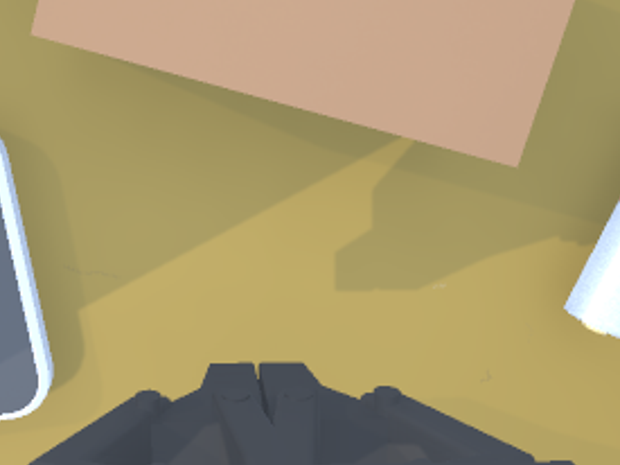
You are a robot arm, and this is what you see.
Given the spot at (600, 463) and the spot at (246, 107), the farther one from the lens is the spot at (600, 463).
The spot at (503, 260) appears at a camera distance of 18.2cm.
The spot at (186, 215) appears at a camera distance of 17.0cm.
